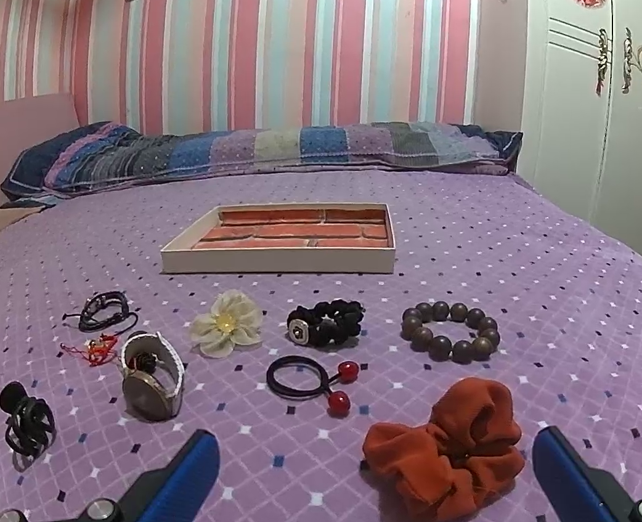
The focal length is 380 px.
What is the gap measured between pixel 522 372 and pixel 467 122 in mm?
1821

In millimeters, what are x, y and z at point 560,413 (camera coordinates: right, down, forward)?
(178, 110, 225)

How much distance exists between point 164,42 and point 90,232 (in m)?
1.513

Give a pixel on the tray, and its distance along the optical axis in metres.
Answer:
[275, 261], 0.505 metres

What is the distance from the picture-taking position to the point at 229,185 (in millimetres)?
1135

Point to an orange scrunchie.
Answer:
(443, 456)

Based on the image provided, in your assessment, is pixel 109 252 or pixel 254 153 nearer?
pixel 109 252

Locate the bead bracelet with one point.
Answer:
(449,326)

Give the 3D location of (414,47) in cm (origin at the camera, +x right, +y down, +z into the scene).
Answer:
(42.6, -110.4, 167.9)

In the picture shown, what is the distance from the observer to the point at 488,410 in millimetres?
174

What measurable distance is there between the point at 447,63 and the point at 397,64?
0.259 m

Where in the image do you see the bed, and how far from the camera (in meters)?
(557, 294), 0.407 meters

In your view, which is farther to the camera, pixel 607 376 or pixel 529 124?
pixel 529 124

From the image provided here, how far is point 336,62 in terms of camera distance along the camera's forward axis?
1741mm

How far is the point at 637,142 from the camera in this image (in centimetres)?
114.7

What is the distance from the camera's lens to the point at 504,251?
556 millimetres

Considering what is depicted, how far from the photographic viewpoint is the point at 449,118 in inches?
70.82

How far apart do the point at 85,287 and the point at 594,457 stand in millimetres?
633

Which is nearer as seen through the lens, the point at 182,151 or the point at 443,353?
the point at 443,353

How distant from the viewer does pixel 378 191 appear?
97.0 cm

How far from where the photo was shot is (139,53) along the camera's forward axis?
5.712 feet
